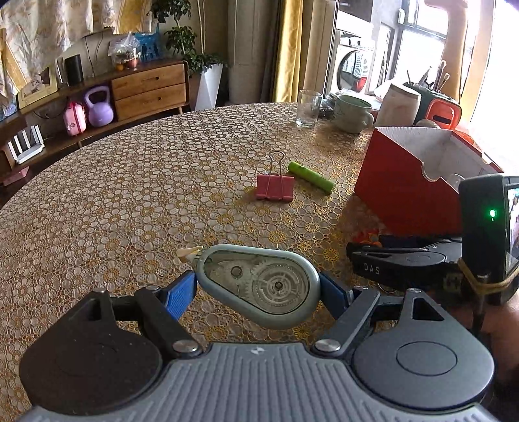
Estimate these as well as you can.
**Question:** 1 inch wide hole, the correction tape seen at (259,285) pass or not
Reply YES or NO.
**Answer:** NO.

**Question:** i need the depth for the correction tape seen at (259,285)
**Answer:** 5.2 inches.

